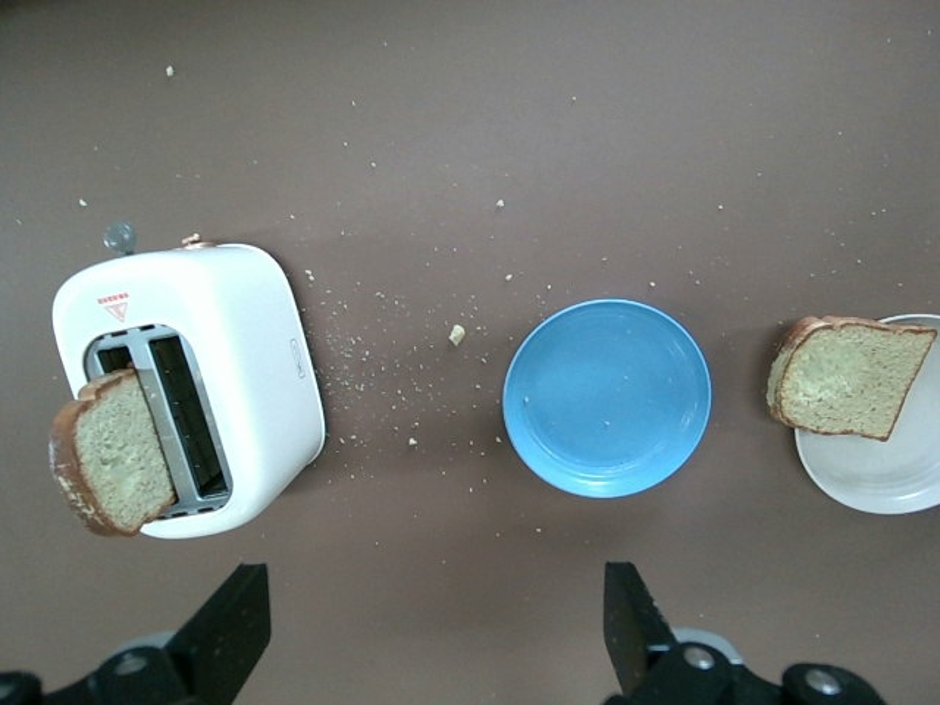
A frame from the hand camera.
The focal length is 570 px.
**From the camera's view, which way, left or right, would the gripper need to slide to meet the toaster? Answer in JSON.**
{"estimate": "left"}

**Is the gripper's right side, from the camera's view, the side facing the toaster? Answer in JSON.**
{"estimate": "no"}

